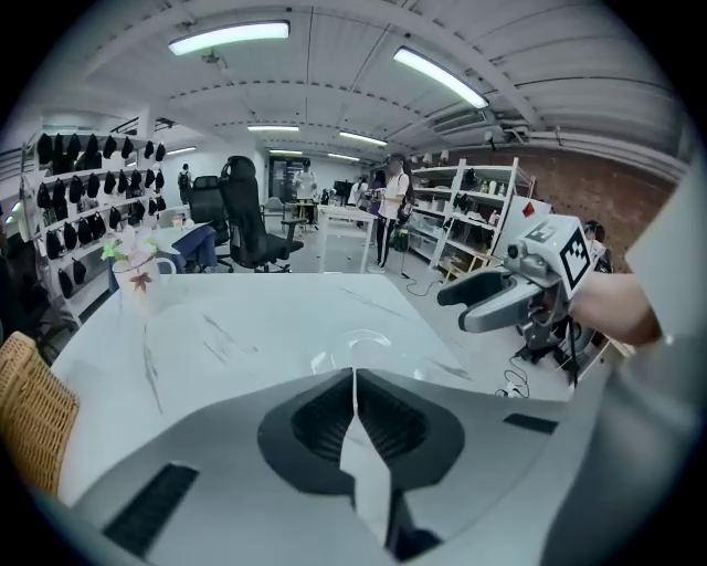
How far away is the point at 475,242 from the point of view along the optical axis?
6.616 feet

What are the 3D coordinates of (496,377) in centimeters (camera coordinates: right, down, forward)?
(121.7, 78.9, 103.0)

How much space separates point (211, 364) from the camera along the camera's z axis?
0.157m

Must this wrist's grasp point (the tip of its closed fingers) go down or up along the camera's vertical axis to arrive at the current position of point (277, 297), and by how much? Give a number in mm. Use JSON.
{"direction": "up", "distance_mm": 27}

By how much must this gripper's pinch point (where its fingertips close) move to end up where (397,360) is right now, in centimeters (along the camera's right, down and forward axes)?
(5.4, 5.4, 10.5)

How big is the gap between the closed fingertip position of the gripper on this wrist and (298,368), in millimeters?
115

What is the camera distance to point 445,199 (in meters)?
2.767

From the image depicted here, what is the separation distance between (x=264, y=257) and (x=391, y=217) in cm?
149.1

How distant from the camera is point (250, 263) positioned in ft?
3.893

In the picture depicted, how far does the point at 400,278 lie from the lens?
2.347m

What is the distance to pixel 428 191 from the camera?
2.893 meters

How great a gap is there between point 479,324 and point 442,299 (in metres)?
0.085

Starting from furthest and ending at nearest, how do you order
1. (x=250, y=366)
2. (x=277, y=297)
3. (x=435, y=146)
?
(x=435, y=146)
(x=277, y=297)
(x=250, y=366)

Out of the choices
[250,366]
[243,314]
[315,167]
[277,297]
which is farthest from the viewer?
[315,167]

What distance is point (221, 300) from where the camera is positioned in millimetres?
261

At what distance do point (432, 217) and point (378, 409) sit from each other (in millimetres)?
3390

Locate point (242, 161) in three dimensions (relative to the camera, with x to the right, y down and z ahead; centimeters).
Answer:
(-73.0, -81.5, 83.8)

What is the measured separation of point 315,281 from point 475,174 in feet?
10.482

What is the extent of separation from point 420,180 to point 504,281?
4.005m

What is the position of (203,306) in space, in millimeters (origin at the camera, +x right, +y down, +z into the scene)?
(-263, 40, 236)

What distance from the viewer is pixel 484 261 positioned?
1.775m

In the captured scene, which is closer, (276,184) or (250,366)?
(250,366)

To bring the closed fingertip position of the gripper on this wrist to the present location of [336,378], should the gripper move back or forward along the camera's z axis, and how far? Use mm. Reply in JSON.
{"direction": "back", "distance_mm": 21}

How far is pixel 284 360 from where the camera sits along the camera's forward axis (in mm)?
189

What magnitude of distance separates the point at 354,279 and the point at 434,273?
104.62 inches

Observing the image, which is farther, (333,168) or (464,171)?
(333,168)

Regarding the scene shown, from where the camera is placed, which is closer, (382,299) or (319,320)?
(319,320)
